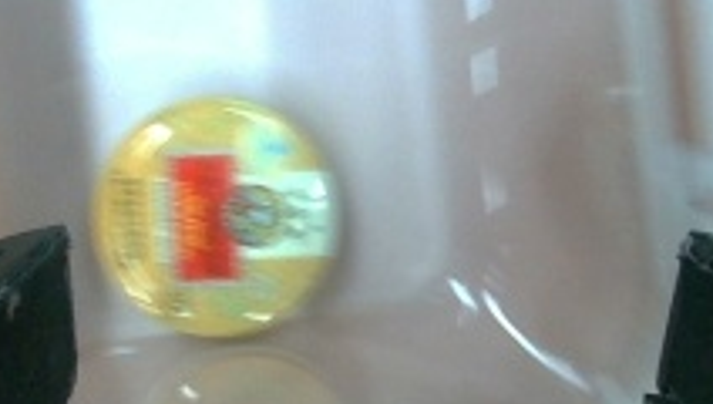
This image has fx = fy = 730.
From the red label at <216, 220>, how far is point <448, 159>? Report lengths in cm.
Answer: 7.8 cm.
Where along the depth axis is point <179, 294>, counting from the camera? Report lengths in cm.
Answer: 21.8 cm.
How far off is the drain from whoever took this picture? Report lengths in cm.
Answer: Not found.
